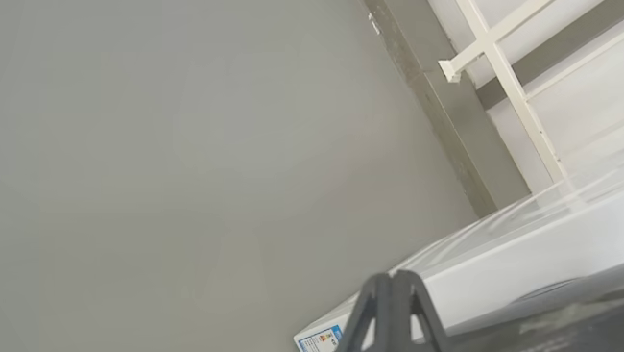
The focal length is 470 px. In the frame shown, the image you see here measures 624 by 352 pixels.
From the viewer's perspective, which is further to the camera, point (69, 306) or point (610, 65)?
point (610, 65)

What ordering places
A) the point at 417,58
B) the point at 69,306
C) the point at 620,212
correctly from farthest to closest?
1. the point at 417,58
2. the point at 69,306
3. the point at 620,212

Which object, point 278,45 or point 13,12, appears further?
point 278,45

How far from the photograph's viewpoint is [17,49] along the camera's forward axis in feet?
2.213

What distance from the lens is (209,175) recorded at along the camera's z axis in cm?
76.0

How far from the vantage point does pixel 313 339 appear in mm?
722

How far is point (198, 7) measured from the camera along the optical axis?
86.2 centimetres

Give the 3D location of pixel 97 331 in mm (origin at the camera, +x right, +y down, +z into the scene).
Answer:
(-250, 185, 601)

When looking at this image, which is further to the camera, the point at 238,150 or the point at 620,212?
the point at 238,150

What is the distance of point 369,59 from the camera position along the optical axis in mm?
1096

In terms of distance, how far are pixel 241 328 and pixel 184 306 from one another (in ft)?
0.283

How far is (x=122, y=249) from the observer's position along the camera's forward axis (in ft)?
2.136

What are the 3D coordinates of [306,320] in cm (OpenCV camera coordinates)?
(-0.8, 23.2, 75.4)

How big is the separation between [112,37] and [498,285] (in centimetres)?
64.1

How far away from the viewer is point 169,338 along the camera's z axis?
63.8 cm

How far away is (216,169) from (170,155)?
69 mm

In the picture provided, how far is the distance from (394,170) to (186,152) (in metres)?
0.437

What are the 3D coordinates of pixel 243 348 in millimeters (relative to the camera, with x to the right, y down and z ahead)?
(-95, 246, 684)

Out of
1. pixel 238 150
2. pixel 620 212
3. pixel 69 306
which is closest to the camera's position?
pixel 620 212

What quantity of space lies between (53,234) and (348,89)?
599mm

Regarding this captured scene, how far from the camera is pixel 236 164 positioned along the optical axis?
79.4cm

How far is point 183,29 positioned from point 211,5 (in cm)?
8.6

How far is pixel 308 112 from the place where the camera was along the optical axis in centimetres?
92.3
